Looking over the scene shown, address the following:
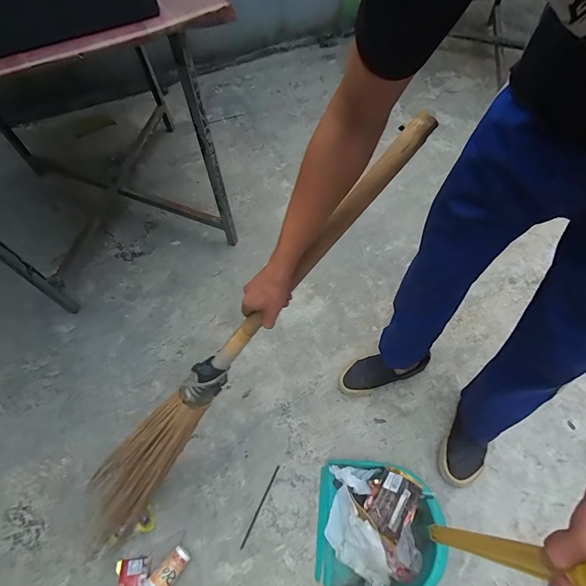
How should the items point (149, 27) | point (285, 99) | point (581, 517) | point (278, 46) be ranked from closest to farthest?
point (581, 517)
point (149, 27)
point (285, 99)
point (278, 46)

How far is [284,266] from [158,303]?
85.4 cm

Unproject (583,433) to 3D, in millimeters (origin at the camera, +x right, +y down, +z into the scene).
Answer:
(801, 387, 925)

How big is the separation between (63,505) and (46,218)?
1.22 meters

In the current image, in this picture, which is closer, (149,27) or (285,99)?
(149,27)

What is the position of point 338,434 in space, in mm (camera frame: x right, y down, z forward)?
(128, 395, 940)

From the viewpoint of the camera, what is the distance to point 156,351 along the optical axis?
3.607 ft

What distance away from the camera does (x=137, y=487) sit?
0.69 metres

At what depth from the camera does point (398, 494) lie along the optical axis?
31.59 inches

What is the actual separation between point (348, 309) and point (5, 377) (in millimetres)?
1146

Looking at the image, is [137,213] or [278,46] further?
[278,46]

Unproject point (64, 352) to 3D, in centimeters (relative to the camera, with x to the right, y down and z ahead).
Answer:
(-75.3, 19.6, 110.4)

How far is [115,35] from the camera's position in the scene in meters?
0.59

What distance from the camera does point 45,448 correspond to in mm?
964

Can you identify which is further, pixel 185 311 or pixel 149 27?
pixel 185 311

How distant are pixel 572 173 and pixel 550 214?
2.29 inches

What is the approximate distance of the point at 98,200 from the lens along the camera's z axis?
4.934 ft

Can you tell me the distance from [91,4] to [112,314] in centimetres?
87.1

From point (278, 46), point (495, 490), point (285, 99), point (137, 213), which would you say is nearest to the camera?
point (495, 490)

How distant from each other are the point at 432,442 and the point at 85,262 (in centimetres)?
136.7

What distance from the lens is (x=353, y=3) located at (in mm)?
1998

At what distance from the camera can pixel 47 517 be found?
34.22 inches

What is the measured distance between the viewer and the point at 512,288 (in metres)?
1.17
